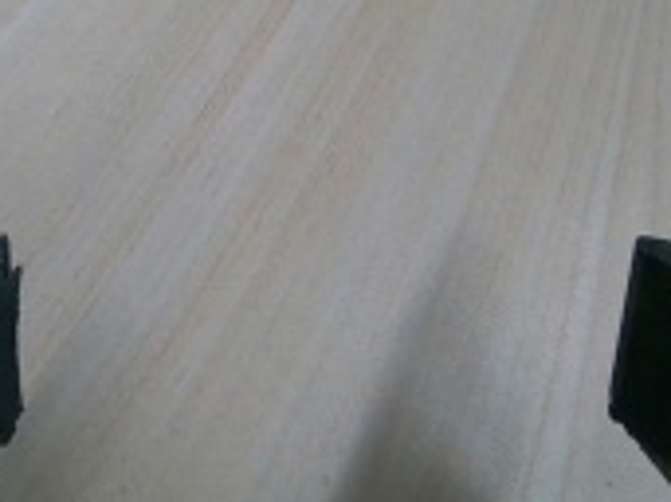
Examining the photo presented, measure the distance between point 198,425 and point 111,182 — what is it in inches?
1.57

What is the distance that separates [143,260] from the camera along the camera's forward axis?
12.4cm

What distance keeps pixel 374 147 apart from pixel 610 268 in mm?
43

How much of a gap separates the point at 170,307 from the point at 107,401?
1.6cm

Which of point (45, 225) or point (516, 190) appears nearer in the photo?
point (45, 225)

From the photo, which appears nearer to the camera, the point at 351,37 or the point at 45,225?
the point at 45,225

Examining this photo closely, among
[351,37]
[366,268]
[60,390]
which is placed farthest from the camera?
[351,37]

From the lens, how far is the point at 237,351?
12.2 cm

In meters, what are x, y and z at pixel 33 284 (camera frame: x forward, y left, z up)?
(0.118, 0.043, -0.005)

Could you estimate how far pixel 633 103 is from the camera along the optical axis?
0.538 feet

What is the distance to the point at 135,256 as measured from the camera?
0.124 meters

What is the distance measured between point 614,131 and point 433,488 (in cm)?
7.6

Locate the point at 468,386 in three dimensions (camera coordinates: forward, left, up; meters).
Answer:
(0.129, -0.019, -0.020)

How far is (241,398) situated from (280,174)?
0.038 meters

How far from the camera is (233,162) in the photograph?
0.445ft

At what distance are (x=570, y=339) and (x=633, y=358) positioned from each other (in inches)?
1.62

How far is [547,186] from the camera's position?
5.89 inches

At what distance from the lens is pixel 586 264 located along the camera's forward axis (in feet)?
0.474

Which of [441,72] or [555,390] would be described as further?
[441,72]

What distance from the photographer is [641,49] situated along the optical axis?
0.171m

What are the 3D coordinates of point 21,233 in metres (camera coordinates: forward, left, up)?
(0.121, 0.046, 0.003)

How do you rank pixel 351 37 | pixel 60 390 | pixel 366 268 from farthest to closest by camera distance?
pixel 351 37 > pixel 366 268 > pixel 60 390

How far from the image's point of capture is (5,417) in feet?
0.279
